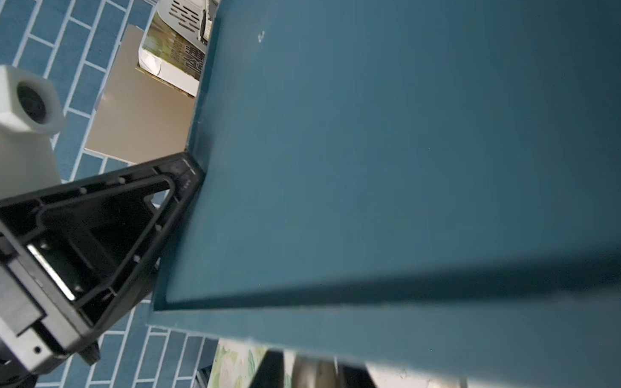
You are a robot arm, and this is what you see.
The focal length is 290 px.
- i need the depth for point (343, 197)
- 1.6 inches.
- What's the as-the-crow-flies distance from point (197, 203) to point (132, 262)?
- 1.5 inches.
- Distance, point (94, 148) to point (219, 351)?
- 16.8 inches.
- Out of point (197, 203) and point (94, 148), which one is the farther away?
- Point (94, 148).
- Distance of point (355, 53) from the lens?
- 1.9 inches.
